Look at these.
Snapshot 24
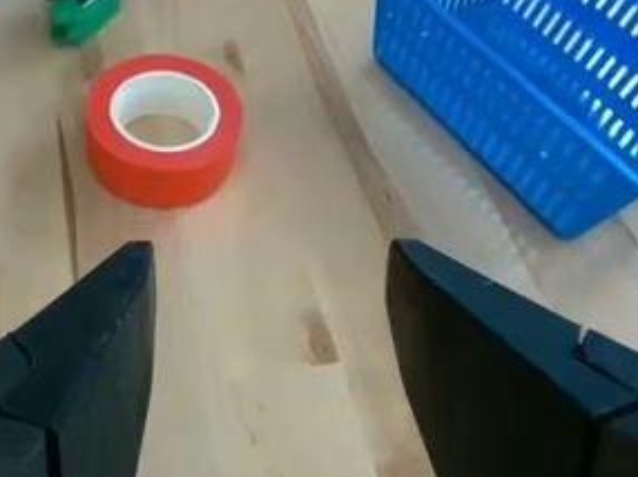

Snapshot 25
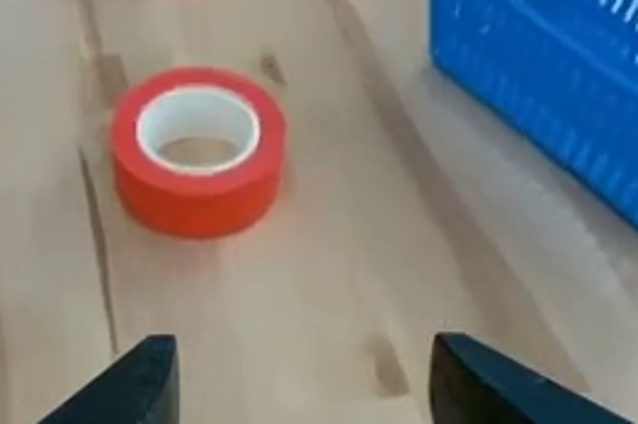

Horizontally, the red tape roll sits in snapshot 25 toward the left.
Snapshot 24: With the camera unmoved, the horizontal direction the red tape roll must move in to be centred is right.
